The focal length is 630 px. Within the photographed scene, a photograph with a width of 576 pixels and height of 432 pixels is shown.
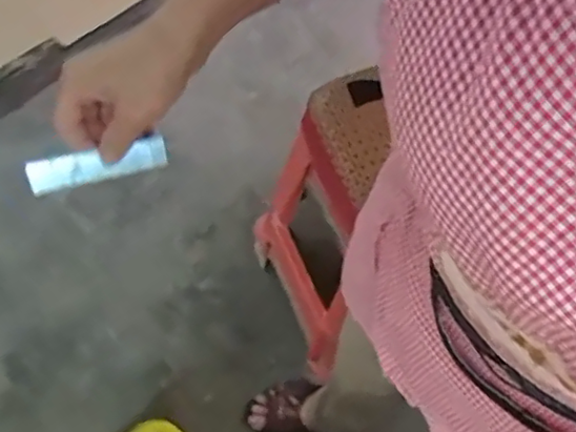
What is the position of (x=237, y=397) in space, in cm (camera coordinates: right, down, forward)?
(-10.2, 36.5, 127.2)

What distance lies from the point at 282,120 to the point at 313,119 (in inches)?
25.66

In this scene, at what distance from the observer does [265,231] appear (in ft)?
4.366

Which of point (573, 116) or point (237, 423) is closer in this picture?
point (573, 116)

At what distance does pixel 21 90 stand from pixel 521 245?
1.514 metres

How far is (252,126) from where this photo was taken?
4.896ft

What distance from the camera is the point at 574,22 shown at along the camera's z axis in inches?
6.74

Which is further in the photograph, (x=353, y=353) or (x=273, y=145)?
(x=273, y=145)

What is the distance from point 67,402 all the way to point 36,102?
72.4cm

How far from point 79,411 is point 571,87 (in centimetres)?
120.3

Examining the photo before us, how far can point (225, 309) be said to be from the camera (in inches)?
53.79

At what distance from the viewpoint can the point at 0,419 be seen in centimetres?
115.6

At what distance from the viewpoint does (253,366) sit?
1.311 m

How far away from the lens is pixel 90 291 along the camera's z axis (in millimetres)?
1300

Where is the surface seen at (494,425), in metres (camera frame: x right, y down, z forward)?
(0.143, 0.145, 0.441)

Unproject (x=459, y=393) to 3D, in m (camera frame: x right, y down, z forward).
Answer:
(0.125, 0.129, 0.460)

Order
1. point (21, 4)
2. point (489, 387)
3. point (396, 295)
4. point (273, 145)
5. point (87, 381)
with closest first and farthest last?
point (489, 387)
point (396, 295)
point (87, 381)
point (273, 145)
point (21, 4)

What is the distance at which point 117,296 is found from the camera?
1.320 metres

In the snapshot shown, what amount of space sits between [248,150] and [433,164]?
1.279m

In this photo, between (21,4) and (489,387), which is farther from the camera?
(21,4)

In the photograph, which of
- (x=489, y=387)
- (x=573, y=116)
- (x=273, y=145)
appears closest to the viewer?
(x=573, y=116)

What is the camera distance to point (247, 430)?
1.218 metres

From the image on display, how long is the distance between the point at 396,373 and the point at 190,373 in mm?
812
